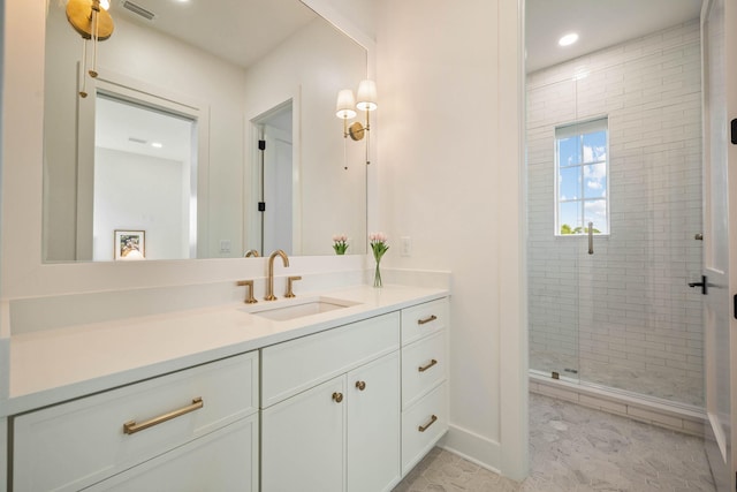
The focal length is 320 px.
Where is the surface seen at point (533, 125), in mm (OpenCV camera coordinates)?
(1543, -1129, 2941)

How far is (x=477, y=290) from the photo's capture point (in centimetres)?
169

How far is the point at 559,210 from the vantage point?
2.86 m

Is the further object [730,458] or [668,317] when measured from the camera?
[668,317]

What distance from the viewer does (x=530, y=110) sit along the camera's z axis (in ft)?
9.73

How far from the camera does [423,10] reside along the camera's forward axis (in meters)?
1.93

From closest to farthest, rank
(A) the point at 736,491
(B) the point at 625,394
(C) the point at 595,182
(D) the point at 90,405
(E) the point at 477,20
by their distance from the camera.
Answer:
(D) the point at 90,405 → (A) the point at 736,491 → (E) the point at 477,20 → (B) the point at 625,394 → (C) the point at 595,182

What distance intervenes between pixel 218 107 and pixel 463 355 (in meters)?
1.73

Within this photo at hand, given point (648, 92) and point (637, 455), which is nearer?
point (637, 455)

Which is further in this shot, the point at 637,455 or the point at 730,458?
the point at 637,455

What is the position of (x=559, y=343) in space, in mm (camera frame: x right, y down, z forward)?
(1649, 847, 2727)

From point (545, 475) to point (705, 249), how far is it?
4.73 feet

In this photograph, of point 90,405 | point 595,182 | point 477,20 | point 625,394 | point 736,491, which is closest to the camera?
point 90,405

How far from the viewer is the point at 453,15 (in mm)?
1792

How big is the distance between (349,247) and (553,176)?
82.8 inches

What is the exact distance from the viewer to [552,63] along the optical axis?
285 centimetres

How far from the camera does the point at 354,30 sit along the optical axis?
2010 mm

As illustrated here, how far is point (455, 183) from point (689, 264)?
1947mm

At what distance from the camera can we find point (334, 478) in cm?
108

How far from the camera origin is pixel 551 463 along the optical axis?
1.65 meters

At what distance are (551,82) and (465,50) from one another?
5.42 ft

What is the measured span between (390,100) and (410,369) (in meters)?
1.66

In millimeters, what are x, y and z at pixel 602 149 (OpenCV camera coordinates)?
(1950, -805, 2621)
